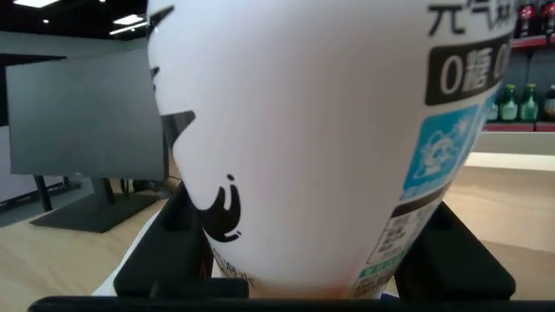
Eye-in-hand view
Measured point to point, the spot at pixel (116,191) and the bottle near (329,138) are 83 cm apart.
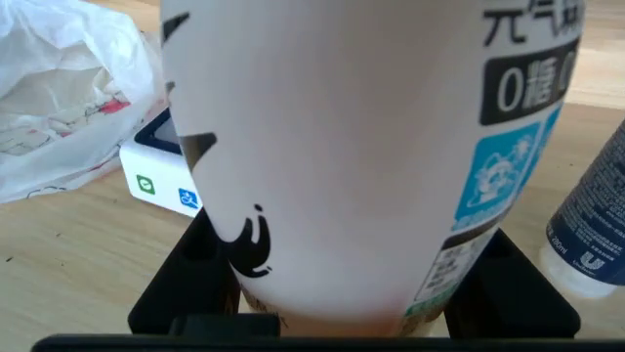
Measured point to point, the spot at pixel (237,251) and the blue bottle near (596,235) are 22 cm apart.
